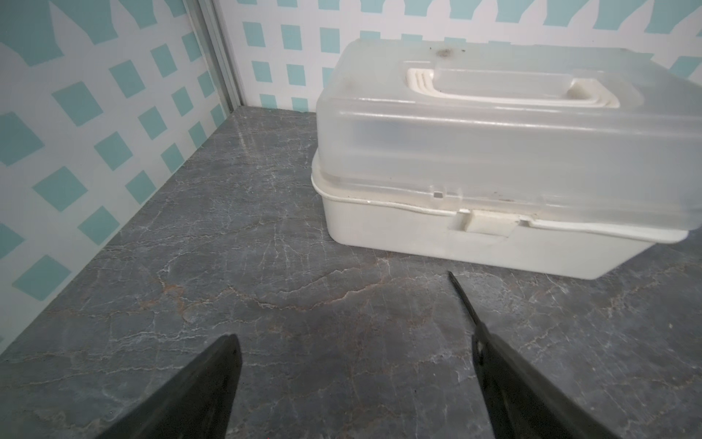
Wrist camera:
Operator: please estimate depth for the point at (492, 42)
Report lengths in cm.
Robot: It's roughly 34 centimetres from the lens.
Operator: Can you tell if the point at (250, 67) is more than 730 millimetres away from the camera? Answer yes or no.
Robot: No
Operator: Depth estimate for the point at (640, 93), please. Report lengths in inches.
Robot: I'd say 6 inches.
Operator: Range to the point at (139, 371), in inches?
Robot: Roughly 7 inches.
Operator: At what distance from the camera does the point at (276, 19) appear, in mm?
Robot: Roughly 366 millimetres.
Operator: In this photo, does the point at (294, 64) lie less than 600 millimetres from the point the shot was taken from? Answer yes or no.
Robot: Yes
